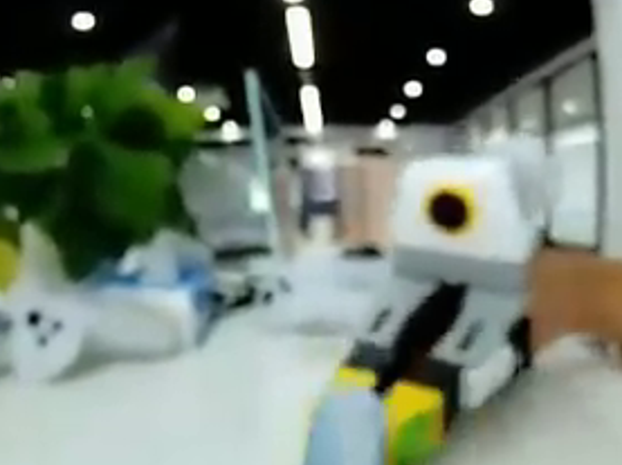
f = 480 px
the spot at (x=620, y=19) depth value:
224.8 cm.
the spot at (x=522, y=205) observed depth:
22.8 cm.
sensor-to-spot at (x=104, y=147) distance:
35.5 cm.
the spot at (x=524, y=299) depth from viewpoint:
22.7 cm.
dist the spot at (x=68, y=61) to the spot at (x=522, y=205):
545.6 cm.
less depth (the spot at (x=68, y=61) vs the spot at (x=140, y=360)):
The spot at (x=140, y=360).
the spot at (x=333, y=57) z-depth:
515.2 cm.
